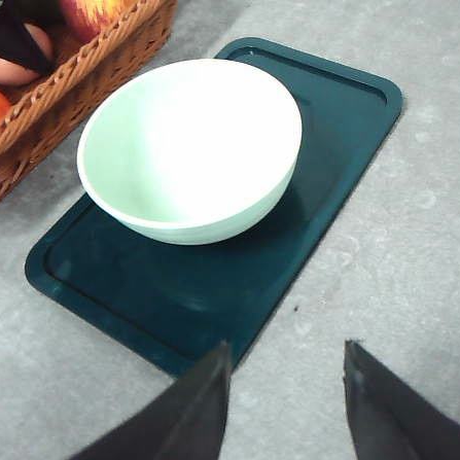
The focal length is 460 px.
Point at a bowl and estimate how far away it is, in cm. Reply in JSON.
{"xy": [188, 151], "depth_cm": 32.9}
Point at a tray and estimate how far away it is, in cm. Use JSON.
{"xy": [168, 301], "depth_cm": 29.0}
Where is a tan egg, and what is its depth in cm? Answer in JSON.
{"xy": [1, 71], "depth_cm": 36.6}
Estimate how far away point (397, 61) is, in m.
0.385
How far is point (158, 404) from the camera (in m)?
0.090
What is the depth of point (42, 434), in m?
0.258
